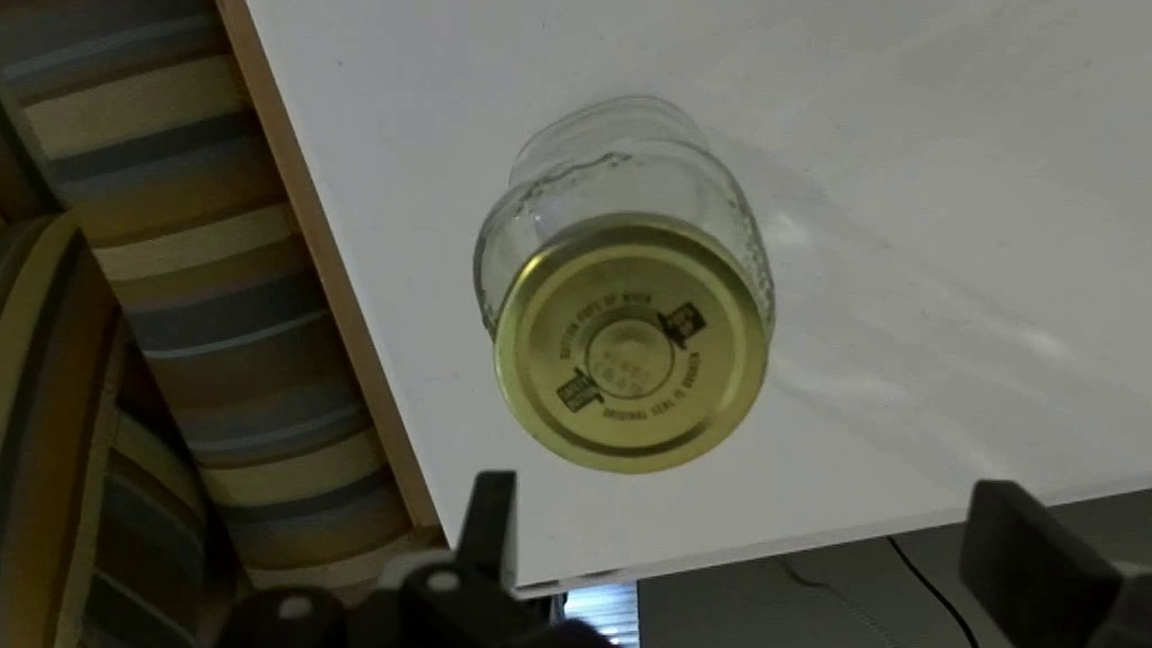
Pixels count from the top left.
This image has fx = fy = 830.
Is the gold lid thinner than 5 cm across?
=> no
Using the wrist camera's axes, express the position of the jar at <622, 269> relative to the gold lid at <632, 329> as left/right, up/down and forward/back distances.
=> 0.3 cm left / 1.3 cm up / 0.5 cm back
